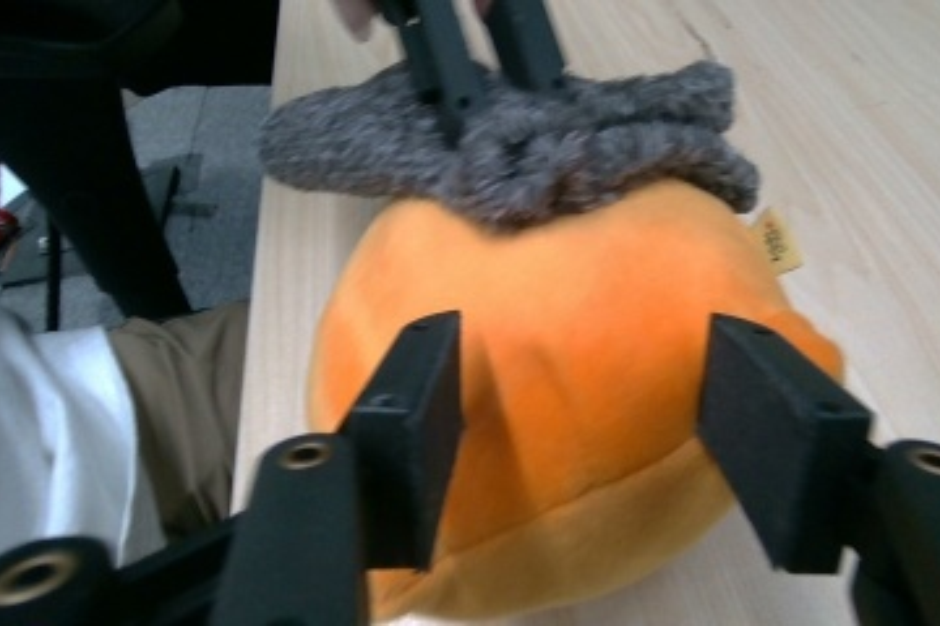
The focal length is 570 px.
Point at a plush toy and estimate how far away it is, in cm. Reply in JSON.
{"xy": [560, 228], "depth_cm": 12.9}
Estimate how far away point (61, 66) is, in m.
0.292
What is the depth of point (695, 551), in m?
0.178
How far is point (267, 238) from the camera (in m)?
0.267
